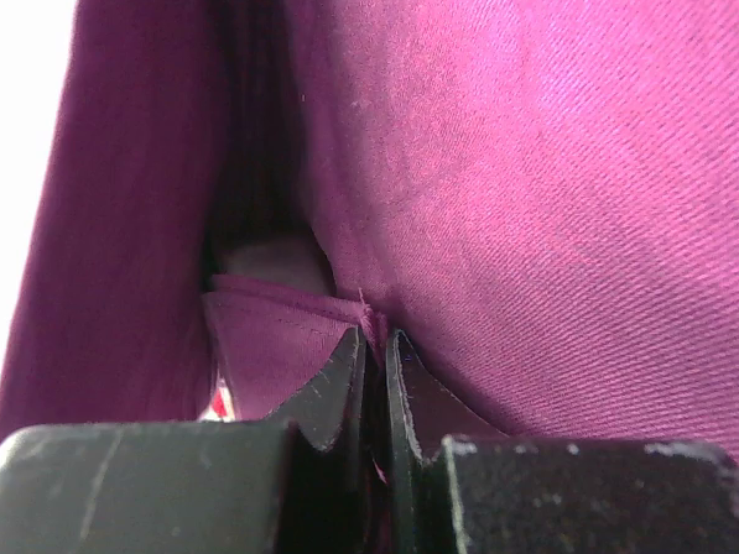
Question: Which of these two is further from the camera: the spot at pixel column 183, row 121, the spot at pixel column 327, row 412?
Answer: spot at pixel column 183, row 121

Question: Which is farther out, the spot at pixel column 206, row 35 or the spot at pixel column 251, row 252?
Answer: spot at pixel column 251, row 252

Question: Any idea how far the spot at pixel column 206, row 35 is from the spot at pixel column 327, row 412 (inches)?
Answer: 4.7

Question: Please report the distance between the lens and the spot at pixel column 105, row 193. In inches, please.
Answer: 4.6

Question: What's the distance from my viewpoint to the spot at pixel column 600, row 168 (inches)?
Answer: 2.3

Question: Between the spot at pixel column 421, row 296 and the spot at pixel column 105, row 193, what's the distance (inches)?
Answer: 3.1

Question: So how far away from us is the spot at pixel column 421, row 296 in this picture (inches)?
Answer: 4.7

